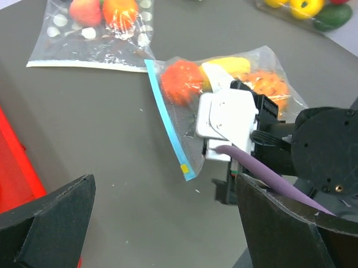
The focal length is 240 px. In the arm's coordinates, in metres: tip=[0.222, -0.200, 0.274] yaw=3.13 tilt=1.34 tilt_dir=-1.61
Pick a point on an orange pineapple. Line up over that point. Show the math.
Orange pineapple: at (268, 83)
Going straight down, the gripper lands at: (149, 234)
Offset right in the picture ≈ 0.187 m
Offset up in the picture ≈ 0.226 m
Picture right, in the arm's axes = (cos(yaw), sin(yaw)) = (cos(3.13), sin(3.13)) = (-1.000, 0.012)
Picture up, in the arm's axes = (-sin(yaw), cos(yaw)) = (-0.012, -1.000)
Move = offset right × picture right + offset up × picture up = 0.187 × (-1.000, 0.012) + 0.226 × (-0.012, -1.000) = (-0.190, -0.224) m
Goal = tip + move = (0.222, -0.200) + (-0.190, -0.224) = (0.032, -0.424) m
Distance to move = √((-0.190)² + (-0.224)²) = 0.294 m
Lined up already (within 0.02 m)? 0.294 ≥ 0.02, so no
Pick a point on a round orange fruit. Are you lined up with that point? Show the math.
Round orange fruit: at (181, 80)
Going straight down, the gripper lands at: (149, 234)
Offset right in the picture ≈ 0.048 m
Offset up in the picture ≈ 0.255 m
Picture right, in the arm's axes = (cos(yaw), sin(yaw)) = (cos(3.13), sin(3.13)) = (-1.000, 0.012)
Picture up, in the arm's axes = (-sin(yaw), cos(yaw)) = (-0.012, -1.000)
Move = offset right × picture right + offset up × picture up = 0.048 × (-1.000, 0.012) + 0.255 × (-0.012, -1.000) = (-0.051, -0.254) m
Goal = tip + move = (0.222, -0.200) + (-0.051, -0.254) = (0.171, -0.454) m
Distance to move = √((-0.051)² + (-0.254)²) = 0.259 m
Lined up (within 0.02 m)? 0.259 ≥ 0.02, so no
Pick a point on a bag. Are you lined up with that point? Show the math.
Bag: at (221, 81)
Going straight down, the gripper lands at: (149, 234)
Offset right in the picture ≈ 0.109 m
Offset up in the picture ≈ 0.228 m
Picture right, in the arm's axes = (cos(yaw), sin(yaw)) = (cos(3.13), sin(3.13)) = (-1.000, 0.012)
Picture up, in the arm's axes = (-sin(yaw), cos(yaw)) = (-0.012, -1.000)
Move = offset right × picture right + offset up × picture up = 0.109 × (-1.000, 0.012) + 0.228 × (-0.012, -1.000) = (-0.112, -0.227) m
Goal = tip + move = (0.222, -0.200) + (-0.112, -0.227) = (0.110, -0.427) m
Distance to move = √((-0.112)² + (-0.227)²) = 0.253 m
Lined up (within 0.02 m)? 0.253 ≥ 0.02, so no
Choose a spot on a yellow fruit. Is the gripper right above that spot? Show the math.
Yellow fruit: at (231, 63)
Going straight down, the gripper lands at: (149, 234)
Offset right in the picture ≈ 0.144 m
Offset up in the picture ≈ 0.298 m
Picture right, in the arm's axes = (cos(yaw), sin(yaw)) = (cos(3.13), sin(3.13)) = (-1.000, 0.012)
Picture up, in the arm's axes = (-sin(yaw), cos(yaw)) = (-0.012, -1.000)
Move = offset right × picture right + offset up × picture up = 0.144 × (-1.000, 0.012) + 0.298 × (-0.012, -1.000) = (-0.148, -0.296) m
Goal = tip + move = (0.222, -0.200) + (-0.148, -0.296) = (0.074, -0.496) m
Distance to move = √((-0.148)² + (-0.296)²) = 0.331 m
Lined up (within 0.02 m)? 0.331 ≥ 0.02, so no
